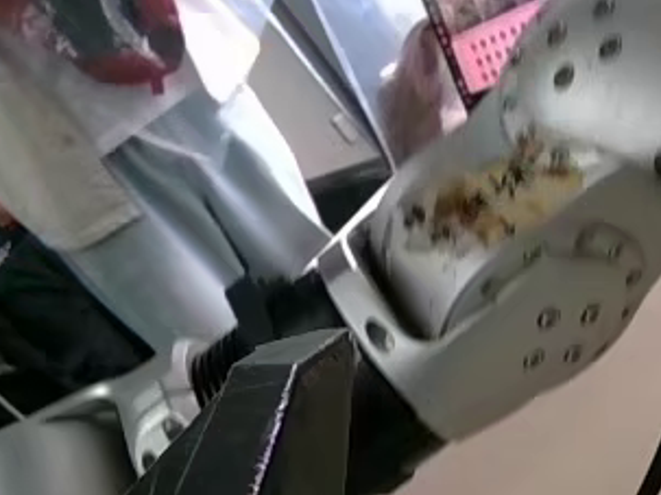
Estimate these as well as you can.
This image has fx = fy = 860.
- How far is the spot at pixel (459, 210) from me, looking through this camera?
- Approximately 199mm
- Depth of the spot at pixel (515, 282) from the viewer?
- Approximately 190mm
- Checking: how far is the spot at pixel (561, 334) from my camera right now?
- Approximately 196mm
